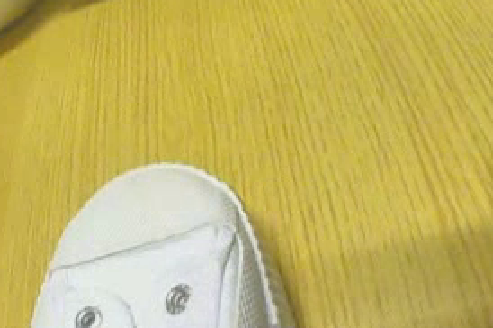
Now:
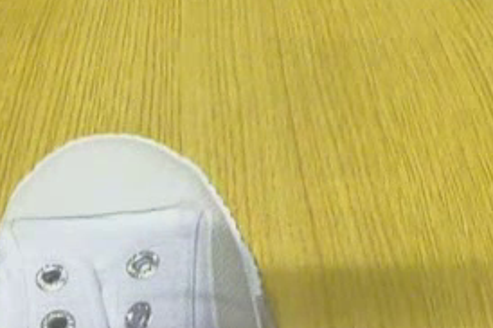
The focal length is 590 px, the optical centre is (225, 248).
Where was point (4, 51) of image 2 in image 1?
[321, 8]
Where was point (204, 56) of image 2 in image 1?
out of view
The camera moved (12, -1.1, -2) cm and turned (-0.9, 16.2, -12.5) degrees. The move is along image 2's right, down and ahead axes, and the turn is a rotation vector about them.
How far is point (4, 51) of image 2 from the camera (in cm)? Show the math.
Match in image 1: (321, 8)
Lens distortion: too large to triangulate
Depth ≈ 28.9 cm
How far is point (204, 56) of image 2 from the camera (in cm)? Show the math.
Match in image 1: out of view, so can't triangulate
Depth ≈ 27.6 cm
